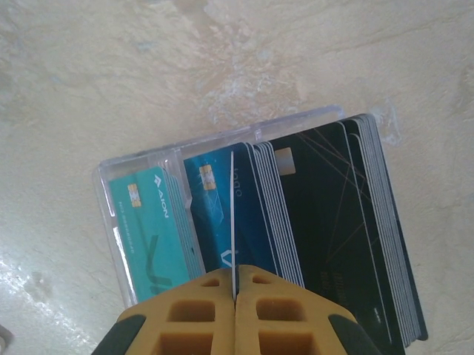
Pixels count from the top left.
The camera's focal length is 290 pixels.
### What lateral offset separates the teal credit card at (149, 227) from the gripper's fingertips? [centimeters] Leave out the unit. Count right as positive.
-4.0

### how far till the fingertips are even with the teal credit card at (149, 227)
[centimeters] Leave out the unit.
3.8

